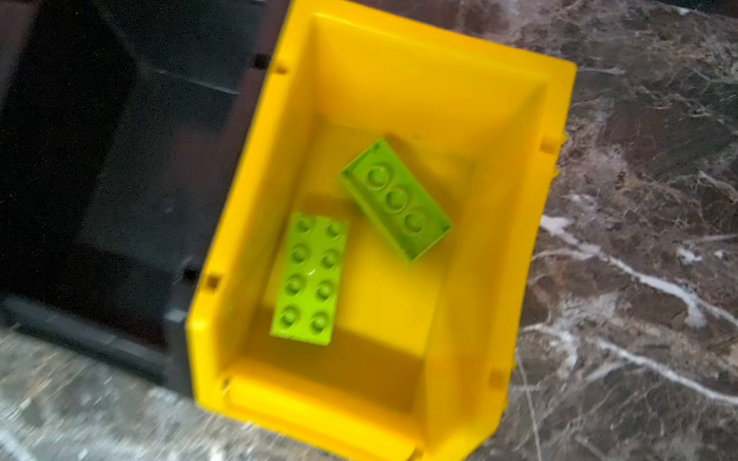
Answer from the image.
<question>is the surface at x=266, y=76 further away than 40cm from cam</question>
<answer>No</answer>
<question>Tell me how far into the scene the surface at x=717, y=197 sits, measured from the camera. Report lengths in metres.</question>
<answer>About 0.260m</answer>
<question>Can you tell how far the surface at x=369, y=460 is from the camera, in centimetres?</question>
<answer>About 17.6cm</answer>
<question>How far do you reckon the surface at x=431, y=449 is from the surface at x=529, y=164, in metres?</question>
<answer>About 0.117m</answer>
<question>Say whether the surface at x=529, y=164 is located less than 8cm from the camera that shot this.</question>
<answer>No</answer>
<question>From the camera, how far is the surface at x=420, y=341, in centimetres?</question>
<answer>About 21.9cm</answer>
